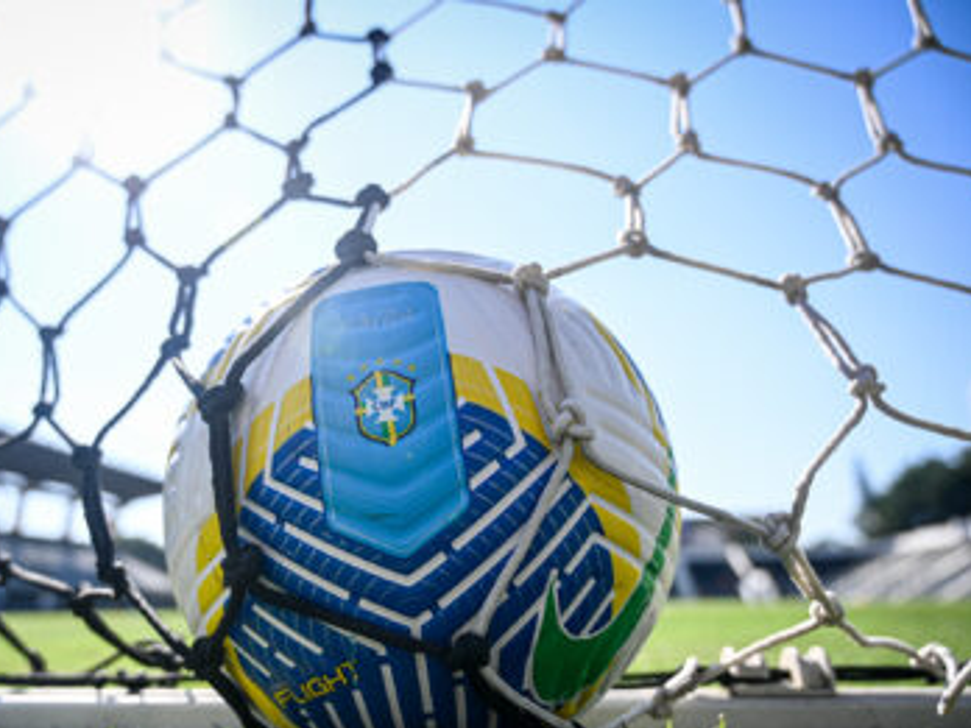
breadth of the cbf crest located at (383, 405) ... 0.9 inches.
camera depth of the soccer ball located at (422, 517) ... 13.7 inches.
